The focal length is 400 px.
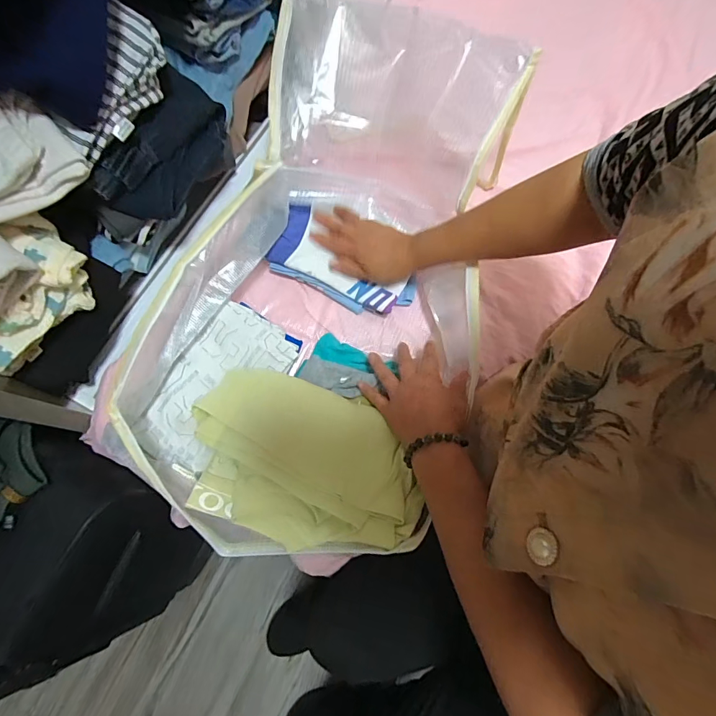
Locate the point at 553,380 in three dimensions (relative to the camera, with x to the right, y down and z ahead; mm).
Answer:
(108, 12, 221)

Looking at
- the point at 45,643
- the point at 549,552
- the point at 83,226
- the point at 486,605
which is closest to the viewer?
the point at 549,552

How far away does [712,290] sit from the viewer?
16.4 centimetres

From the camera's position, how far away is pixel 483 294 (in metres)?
0.586

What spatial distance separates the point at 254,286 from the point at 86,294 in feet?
0.701

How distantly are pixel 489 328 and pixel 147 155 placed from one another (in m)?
0.511

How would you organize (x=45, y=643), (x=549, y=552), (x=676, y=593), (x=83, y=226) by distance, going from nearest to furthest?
(x=676, y=593) → (x=549, y=552) → (x=45, y=643) → (x=83, y=226)

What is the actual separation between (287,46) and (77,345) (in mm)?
483

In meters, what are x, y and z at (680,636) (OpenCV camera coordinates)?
(0.137, 0.118, 0.174)

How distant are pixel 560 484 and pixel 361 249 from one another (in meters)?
0.383

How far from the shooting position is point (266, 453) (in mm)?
426

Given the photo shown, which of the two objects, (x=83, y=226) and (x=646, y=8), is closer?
(x=83, y=226)

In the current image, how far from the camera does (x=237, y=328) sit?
52.5cm

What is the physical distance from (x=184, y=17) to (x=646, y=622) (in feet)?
2.499

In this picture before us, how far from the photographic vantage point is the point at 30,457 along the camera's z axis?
0.430m

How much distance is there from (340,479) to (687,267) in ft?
1.109

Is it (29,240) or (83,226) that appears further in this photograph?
(83,226)

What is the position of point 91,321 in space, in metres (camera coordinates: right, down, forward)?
(-0.355, -0.048, 0.529)

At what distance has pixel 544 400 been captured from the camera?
0.227 meters

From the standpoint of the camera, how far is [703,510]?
165 mm

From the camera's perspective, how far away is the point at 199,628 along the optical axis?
936mm

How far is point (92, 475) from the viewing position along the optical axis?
18.67 inches
